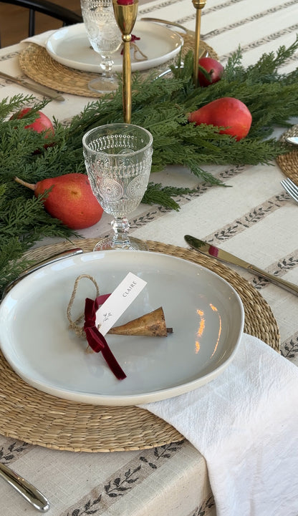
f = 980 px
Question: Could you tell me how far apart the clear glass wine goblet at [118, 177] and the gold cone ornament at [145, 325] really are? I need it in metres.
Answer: 0.22 m

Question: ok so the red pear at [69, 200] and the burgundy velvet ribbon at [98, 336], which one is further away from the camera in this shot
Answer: the red pear

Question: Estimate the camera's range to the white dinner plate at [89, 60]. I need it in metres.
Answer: 1.79 m

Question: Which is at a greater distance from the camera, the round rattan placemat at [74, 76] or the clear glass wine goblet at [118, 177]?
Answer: the round rattan placemat

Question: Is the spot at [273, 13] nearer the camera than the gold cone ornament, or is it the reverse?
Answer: the gold cone ornament

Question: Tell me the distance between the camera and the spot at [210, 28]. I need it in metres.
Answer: 2.02 m

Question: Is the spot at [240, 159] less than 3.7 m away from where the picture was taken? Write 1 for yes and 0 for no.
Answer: 1

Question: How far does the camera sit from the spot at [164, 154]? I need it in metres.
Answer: 1.45 m

